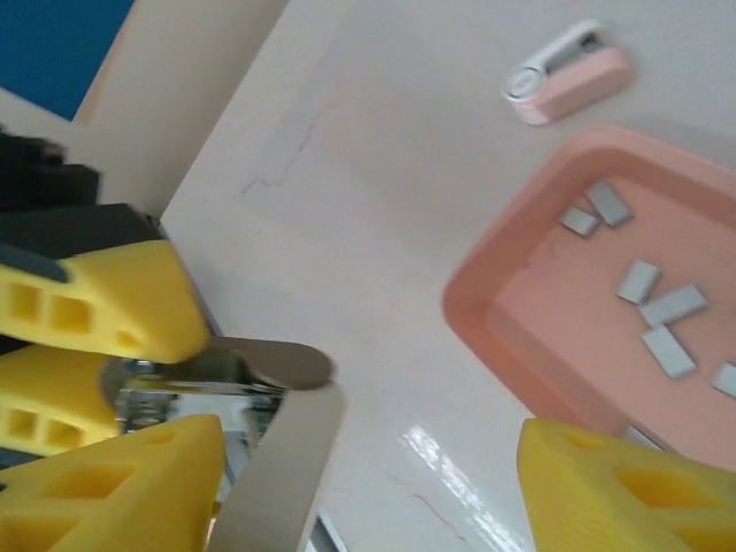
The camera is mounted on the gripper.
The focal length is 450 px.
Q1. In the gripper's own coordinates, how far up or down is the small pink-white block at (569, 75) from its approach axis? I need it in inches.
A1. Up: 2.3 inches

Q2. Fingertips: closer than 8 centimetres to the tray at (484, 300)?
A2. No

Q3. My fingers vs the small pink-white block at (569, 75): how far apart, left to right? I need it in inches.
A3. Right: 4.6 inches

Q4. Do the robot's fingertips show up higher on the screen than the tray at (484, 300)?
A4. No

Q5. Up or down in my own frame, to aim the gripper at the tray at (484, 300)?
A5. Down

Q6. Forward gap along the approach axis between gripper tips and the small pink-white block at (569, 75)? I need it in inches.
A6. 8.7 inches

